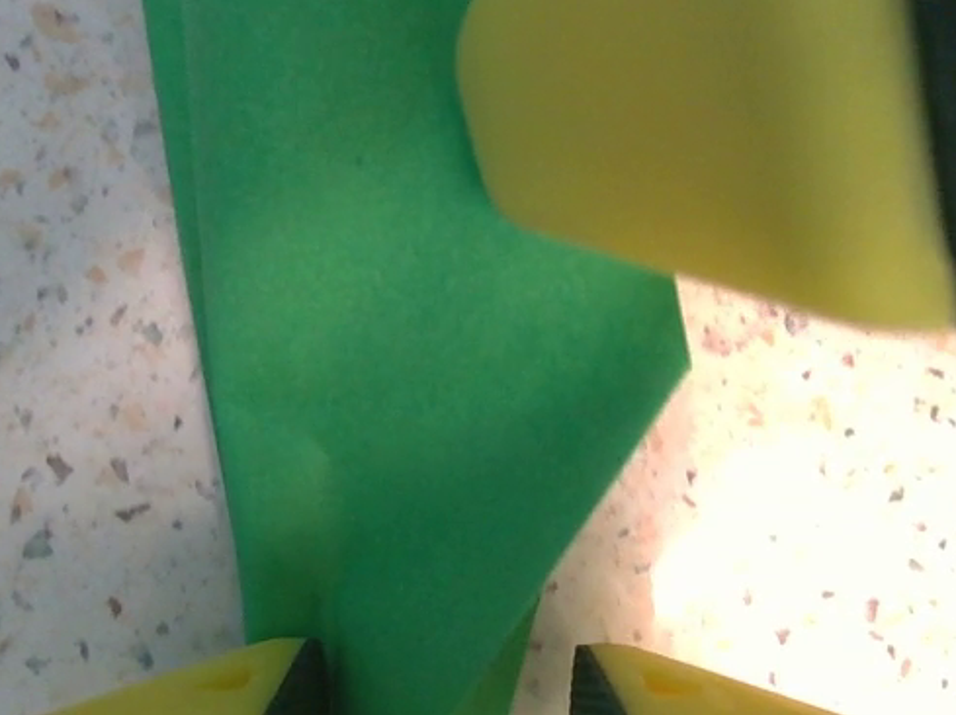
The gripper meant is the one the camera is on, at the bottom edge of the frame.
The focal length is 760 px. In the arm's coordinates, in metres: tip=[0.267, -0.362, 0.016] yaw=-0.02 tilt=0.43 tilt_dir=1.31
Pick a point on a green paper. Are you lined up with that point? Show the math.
Green paper: pixel (438, 378)
Going straight down, the gripper lands at: (443, 670)
Error right in the picture ≈ -0.001 m
Error up in the picture ≈ 0.037 m
Picture right, in the arm's axes = (cos(yaw), sin(yaw)) = (cos(-0.02), sin(-0.02)) = (1.000, -0.020)
Picture up, in the arm's axes = (-sin(yaw), cos(yaw)) = (0.020, 1.000)
Move = error right * picture right + error up * picture up = -0.001 * (1.000, -0.020) + 0.037 * (0.020, 1.000) = (0.000, 0.037) m
New position = tip + move = (0.267, -0.362) + (0.000, 0.037) = (0.267, -0.325) m
Distance to move = sqrt(0.000^2 + 0.037^2) = 0.037 m
Lined up (within 0.02 m)? 0.037 >= 0.02, so no
